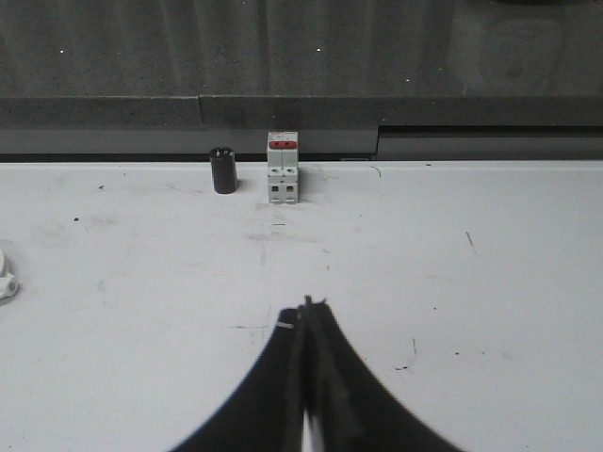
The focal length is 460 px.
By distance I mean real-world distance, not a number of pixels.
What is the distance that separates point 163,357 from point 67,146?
1.207 ft

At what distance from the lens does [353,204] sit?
55.2cm

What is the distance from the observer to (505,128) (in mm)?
608

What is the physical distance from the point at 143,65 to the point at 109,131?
0.372ft

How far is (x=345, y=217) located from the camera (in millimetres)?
533

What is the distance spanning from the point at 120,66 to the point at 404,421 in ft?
2.225

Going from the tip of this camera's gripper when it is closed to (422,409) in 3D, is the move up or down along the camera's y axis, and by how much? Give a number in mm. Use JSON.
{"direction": "down", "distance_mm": 114}

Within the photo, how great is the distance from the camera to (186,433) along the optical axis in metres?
0.338

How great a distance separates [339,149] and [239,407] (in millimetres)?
571

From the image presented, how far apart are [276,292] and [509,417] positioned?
216mm

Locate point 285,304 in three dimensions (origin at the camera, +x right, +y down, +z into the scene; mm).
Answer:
(-13, 83, 432)

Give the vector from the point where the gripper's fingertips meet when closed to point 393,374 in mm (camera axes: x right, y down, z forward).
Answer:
(73, 96, 258)

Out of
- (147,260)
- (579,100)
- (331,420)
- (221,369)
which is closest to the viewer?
(331,420)

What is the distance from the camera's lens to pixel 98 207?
55.1cm

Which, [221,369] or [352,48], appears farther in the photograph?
[352,48]

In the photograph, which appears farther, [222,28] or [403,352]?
[222,28]

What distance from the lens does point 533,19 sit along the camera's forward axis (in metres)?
0.806

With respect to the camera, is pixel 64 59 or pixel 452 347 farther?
pixel 64 59

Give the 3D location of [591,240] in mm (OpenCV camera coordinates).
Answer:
(313, 27, 501)

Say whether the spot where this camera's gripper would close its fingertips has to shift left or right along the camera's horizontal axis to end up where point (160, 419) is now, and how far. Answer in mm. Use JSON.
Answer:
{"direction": "left", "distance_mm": 105}

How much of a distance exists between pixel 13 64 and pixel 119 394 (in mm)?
521

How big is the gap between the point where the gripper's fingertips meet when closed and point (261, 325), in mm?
307

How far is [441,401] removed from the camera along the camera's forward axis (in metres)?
0.357

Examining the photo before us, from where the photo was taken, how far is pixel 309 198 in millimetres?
563

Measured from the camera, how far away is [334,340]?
93mm

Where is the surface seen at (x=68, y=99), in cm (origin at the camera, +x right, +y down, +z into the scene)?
(-28.0, -14.1, 56.9)

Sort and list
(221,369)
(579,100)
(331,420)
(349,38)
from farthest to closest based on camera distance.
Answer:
(349,38) > (579,100) > (221,369) > (331,420)
